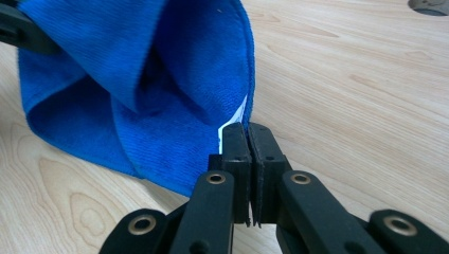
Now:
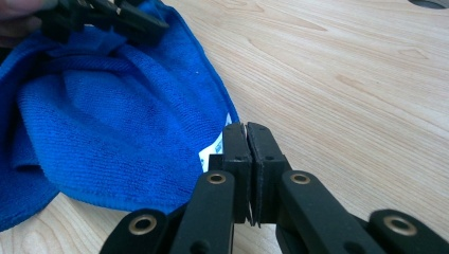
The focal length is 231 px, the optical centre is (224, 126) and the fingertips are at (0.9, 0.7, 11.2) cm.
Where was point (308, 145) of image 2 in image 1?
[327, 134]
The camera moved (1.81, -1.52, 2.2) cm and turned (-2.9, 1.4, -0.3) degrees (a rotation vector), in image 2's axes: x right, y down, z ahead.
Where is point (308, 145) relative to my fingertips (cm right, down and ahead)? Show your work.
In image 1: (327, 134)
Lens distortion: small
With the camera's turn undone = (327, 134) rotated by (2.9, -1.4, 0.3) degrees = (320, 123)
Shift in y = 123 - 145 = -22 px
Pixels from centre = 123 - 126 = -3 px
Depth = (focal length * move down - pixels from centre * move ahead) / shift = (231 * (-1.52) - (-3) * 2.2) / (-22) = (-351.12 - (-6.6)) / (-22) = -344.52 / (-22) = 15.7 cm
Right of the camera = (x - centre x) * depth / focal length = (308 - 224) * 15.7 / 231 = 5.7 cm
Down from the camera = (y - centre y) * depth / focal length = (145 - 126) * 15.7 / 231 = 1.3 cm
Offset = (right, down, depth) - fingertips = (5.7, 1.3, 15.7) - (0.9, 0.7, 11.2) = (4.8, 0.6, 4.5) cm
If I closed now, would that point be between the fingertips? no
